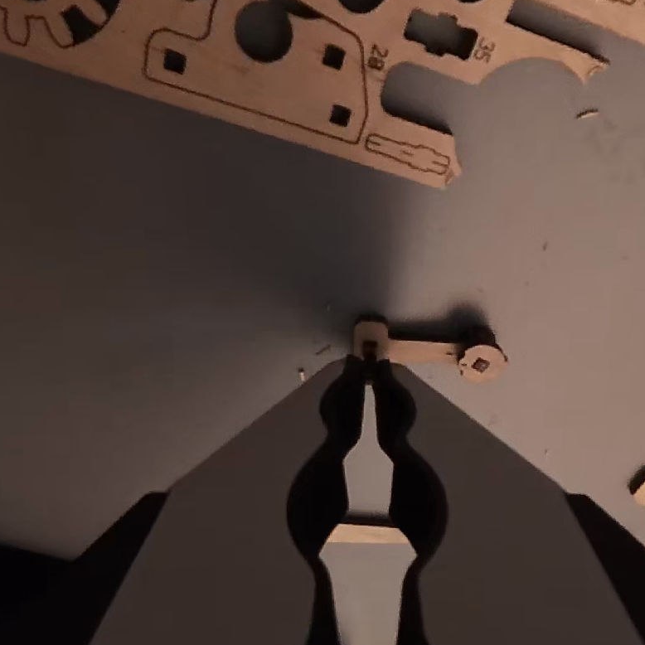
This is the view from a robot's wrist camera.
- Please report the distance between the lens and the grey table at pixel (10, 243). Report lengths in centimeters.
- Looks like 14.5 cm.
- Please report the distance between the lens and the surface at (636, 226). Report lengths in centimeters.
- Looks like 14.3 cm.
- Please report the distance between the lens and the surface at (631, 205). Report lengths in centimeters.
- Looks like 14.1 cm.
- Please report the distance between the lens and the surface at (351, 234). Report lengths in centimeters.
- Looks like 14.4 cm.
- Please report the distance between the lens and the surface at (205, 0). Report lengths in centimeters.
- Looks like 11.8 cm.
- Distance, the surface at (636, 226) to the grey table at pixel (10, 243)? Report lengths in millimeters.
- 131 mm or so.
